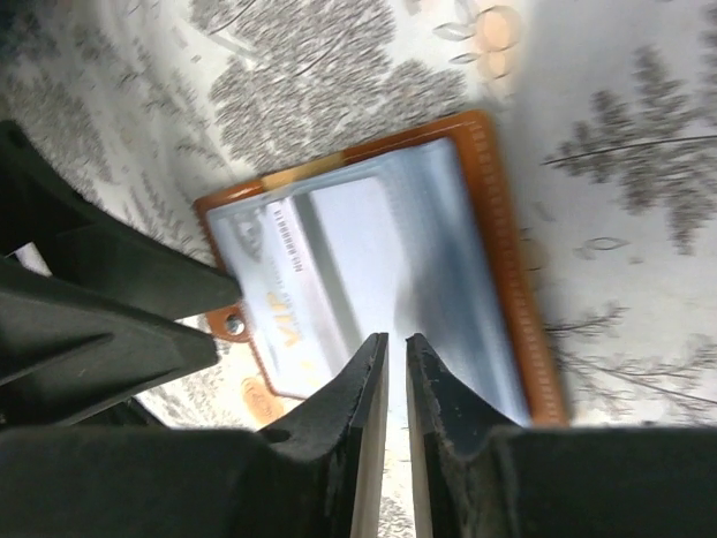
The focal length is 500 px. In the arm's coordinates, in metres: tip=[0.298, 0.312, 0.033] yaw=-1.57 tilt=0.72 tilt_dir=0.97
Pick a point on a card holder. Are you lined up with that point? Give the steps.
Card holder: pixel (467, 127)
Going straight down, the gripper lands at: (412, 330)
Gap right in the image: about 0.009 m
Gap up in the image: about 0.061 m
Image right, in the arm's axes = (cos(yaw), sin(yaw)) = (cos(-1.57), sin(-1.57)) = (0.001, -1.000)
Image up, in the arm's axes = (-sin(yaw), cos(yaw)) = (1.000, 0.001)
Move = gap right * image right + gap up * image up = 0.009 * (0.001, -1.000) + 0.061 * (1.000, 0.001) = (0.061, -0.009) m
Goal = tip + move = (0.298, 0.312) + (0.061, -0.009) = (0.359, 0.303) m
Length of the move = sqrt(0.061^2 + (-0.009)^2) = 0.062 m
Lined up (within 0.02 m)? 0.062 >= 0.02, so no
